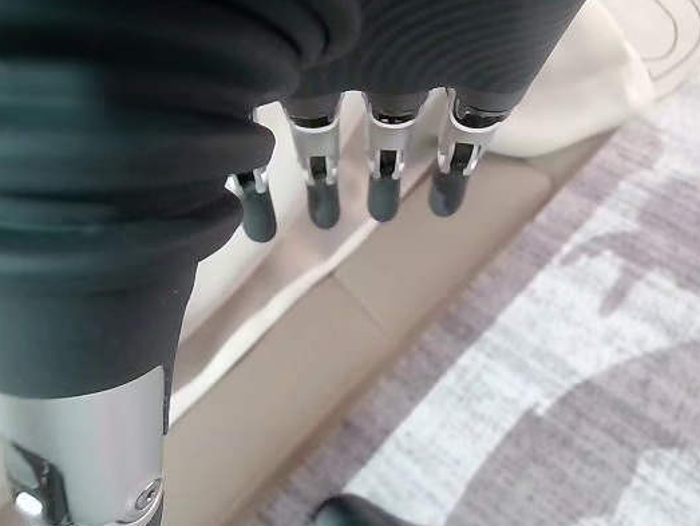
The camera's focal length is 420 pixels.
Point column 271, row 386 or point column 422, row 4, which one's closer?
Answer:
point column 422, row 4
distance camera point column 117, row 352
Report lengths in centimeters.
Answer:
6.2 cm
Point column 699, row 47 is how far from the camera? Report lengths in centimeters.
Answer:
81.3 cm
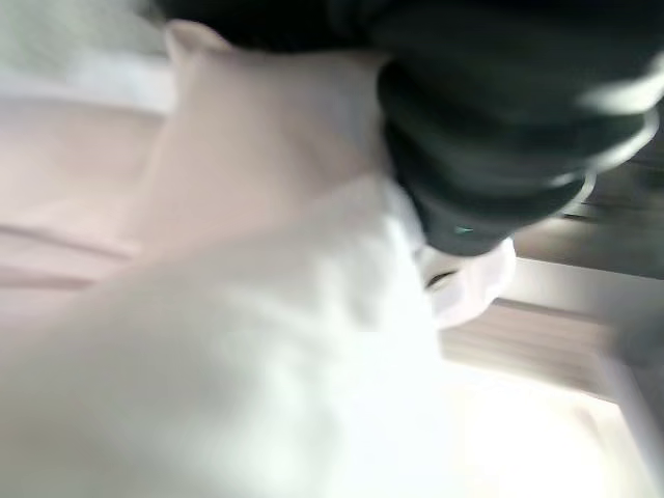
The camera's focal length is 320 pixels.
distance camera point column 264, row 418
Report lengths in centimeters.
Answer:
6.1 cm
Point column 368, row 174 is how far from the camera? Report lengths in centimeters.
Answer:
7.3 cm
